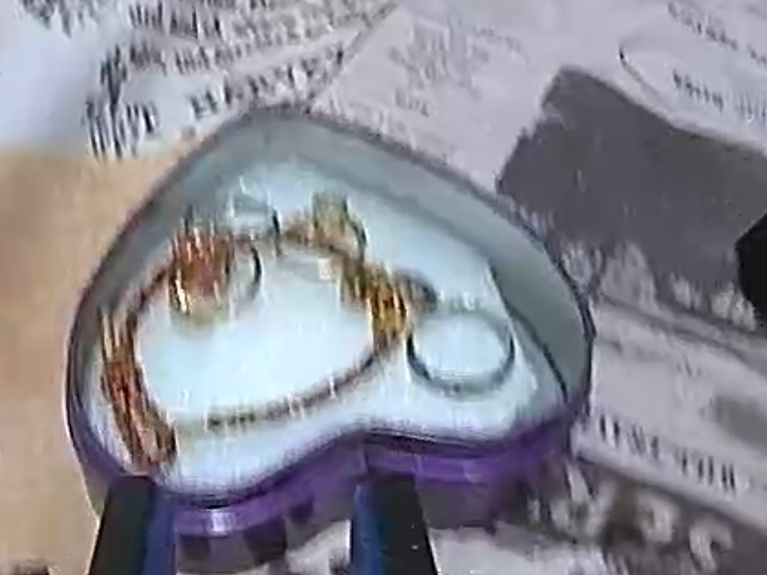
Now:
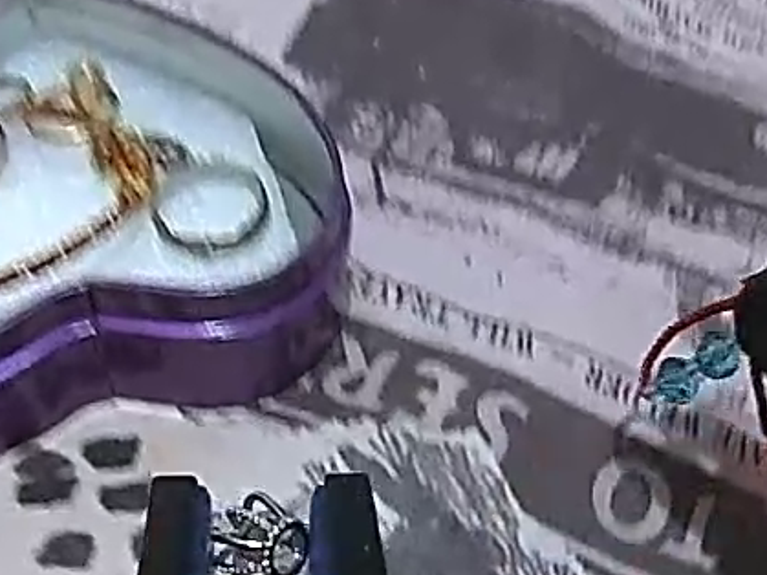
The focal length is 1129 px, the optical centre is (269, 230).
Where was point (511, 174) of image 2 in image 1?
[709, 316]
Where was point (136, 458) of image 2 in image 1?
out of view
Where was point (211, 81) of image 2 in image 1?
[447, 218]
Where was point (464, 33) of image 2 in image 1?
[659, 174]
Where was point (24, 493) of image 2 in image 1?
out of view
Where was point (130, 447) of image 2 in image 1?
hidden
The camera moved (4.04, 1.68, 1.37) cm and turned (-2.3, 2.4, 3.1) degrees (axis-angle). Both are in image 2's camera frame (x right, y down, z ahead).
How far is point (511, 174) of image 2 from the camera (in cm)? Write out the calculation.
Match in image 1: (709, 316)
Lens distortion: too large to triangulate
Depth ~ 24.0 cm
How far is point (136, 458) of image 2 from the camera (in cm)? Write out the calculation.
Match in image 1: out of view, so can't triangulate
Depth ~ 19.9 cm
